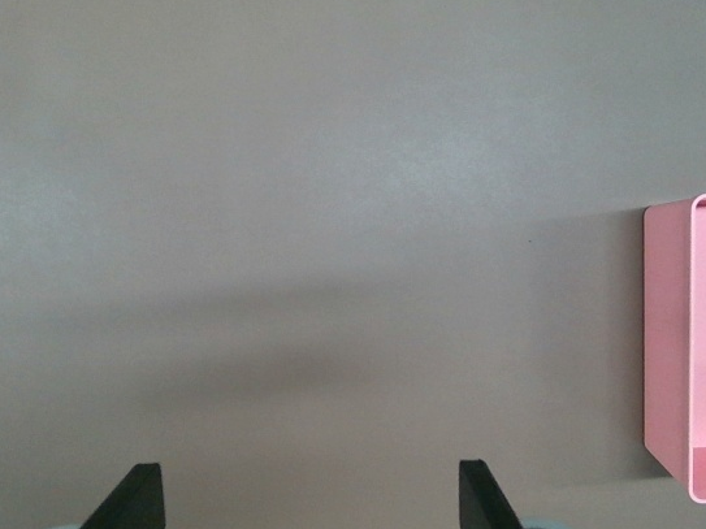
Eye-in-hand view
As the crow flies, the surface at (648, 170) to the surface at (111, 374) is 27.2 inches.
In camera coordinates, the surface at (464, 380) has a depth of 24.1 inches.
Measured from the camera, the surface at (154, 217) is 23.7 inches away.
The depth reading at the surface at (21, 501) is 25.0 inches.
